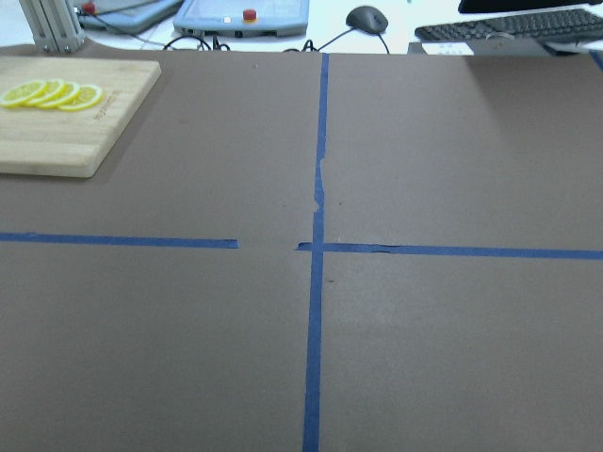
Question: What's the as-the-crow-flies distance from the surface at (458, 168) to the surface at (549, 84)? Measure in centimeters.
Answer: about 25.5 cm

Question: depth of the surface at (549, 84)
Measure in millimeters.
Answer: about 601 mm

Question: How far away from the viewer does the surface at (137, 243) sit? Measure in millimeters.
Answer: about 392 mm

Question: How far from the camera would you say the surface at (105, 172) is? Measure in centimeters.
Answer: about 46.3 cm

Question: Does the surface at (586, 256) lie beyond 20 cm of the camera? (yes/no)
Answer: yes

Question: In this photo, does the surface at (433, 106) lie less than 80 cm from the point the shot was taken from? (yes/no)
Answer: yes

